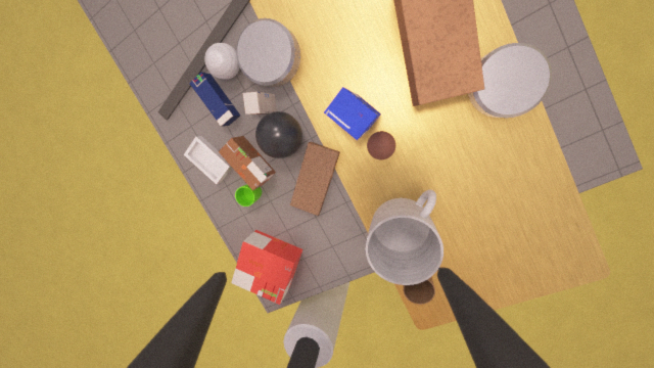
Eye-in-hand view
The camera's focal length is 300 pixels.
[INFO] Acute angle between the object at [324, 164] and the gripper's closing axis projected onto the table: 71 deg
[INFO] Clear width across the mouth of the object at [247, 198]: 0.03m
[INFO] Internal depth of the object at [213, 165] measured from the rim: 0.01m
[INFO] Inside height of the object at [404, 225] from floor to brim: 0.08m
